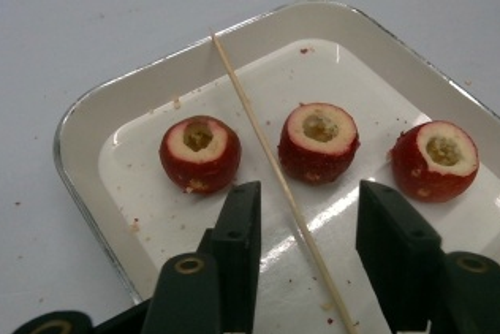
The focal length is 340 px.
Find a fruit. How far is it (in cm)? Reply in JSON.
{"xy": [200, 151], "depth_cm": 12.1}
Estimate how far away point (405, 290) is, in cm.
6.6
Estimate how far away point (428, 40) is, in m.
0.192
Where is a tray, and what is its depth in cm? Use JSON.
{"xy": [314, 53], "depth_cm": 17.5}
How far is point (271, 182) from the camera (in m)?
0.137
